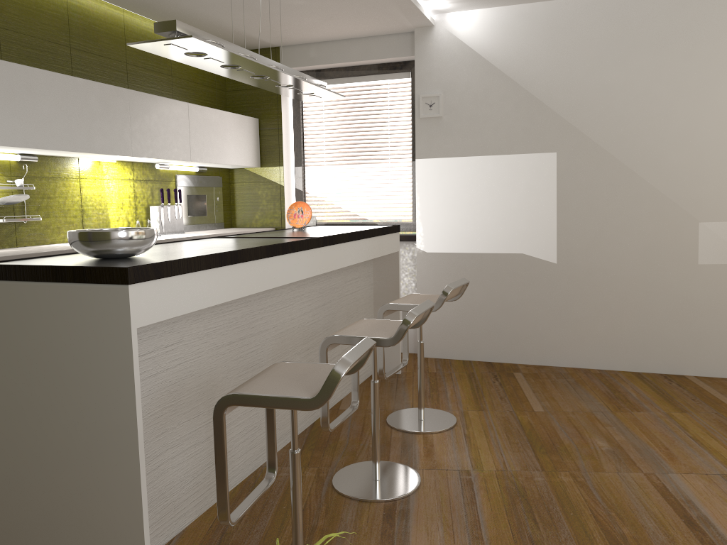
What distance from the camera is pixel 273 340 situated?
3.28 meters

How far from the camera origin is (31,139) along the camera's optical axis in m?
3.36

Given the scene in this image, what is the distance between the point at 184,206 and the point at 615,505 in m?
3.87

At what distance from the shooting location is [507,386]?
4428 millimetres

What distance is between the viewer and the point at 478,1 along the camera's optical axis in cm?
461

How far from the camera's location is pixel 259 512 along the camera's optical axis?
2702 millimetres

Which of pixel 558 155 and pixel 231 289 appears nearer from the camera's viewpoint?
pixel 231 289

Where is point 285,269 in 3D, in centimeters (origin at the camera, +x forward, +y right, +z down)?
(294, -37, -1)

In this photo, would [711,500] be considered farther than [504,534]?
Yes

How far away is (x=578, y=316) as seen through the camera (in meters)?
4.82

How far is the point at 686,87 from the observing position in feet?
14.4

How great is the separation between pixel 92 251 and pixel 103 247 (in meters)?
0.05

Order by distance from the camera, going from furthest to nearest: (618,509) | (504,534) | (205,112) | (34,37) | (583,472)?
(205,112)
(34,37)
(583,472)
(618,509)
(504,534)

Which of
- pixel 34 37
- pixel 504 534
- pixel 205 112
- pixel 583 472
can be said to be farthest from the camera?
pixel 205 112

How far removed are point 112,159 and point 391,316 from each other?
2.27 meters

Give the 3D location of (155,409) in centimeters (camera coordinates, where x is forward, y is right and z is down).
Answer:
(239, -79, 52)

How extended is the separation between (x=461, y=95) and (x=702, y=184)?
6.11ft

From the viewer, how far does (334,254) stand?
350cm

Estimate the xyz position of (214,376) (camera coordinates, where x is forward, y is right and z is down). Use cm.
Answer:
(277, -65, 46)

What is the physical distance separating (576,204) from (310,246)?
2451mm

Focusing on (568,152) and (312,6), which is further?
(568,152)

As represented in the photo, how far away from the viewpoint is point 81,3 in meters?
4.10

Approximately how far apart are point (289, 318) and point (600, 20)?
3148 mm
